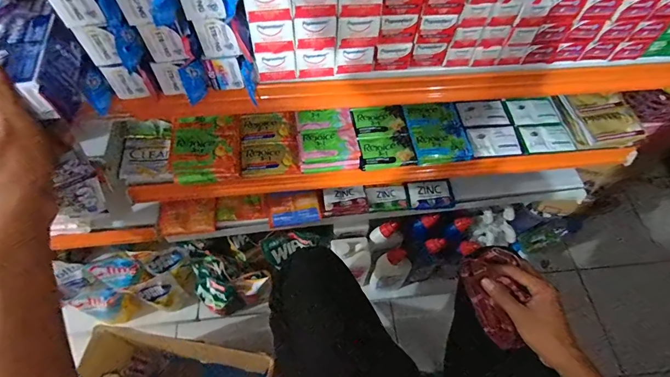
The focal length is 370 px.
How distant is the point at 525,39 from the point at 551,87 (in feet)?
0.327

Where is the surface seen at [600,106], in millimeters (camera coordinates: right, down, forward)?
(476, -147, 667)

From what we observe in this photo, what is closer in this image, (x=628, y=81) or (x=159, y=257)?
(x=628, y=81)

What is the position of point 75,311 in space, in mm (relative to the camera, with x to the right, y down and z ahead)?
(-593, 281, 847)

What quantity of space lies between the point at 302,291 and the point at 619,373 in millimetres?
1074

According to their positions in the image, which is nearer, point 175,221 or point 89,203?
point 89,203

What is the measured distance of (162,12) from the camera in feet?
1.104

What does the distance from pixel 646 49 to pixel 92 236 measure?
3.035 feet

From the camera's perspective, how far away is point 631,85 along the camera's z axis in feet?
1.702

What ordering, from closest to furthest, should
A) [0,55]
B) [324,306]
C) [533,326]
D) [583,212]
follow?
[0,55]
[533,326]
[324,306]
[583,212]

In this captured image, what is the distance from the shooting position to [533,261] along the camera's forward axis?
1201 mm

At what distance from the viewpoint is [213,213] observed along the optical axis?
72.8 cm

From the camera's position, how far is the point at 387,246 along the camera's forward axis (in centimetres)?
93.9

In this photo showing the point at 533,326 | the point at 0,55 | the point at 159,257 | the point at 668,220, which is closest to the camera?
the point at 0,55

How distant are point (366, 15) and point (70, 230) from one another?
2.145 feet

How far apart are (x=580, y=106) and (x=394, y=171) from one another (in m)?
0.366

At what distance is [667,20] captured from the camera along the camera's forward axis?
0.432 metres

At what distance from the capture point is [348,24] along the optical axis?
0.388 metres

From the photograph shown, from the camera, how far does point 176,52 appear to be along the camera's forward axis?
374mm

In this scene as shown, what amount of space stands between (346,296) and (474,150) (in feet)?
1.105

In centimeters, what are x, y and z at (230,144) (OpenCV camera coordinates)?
(-15.8, -6.7, 56.0)

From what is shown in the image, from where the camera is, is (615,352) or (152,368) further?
(615,352)

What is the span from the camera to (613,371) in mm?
1114
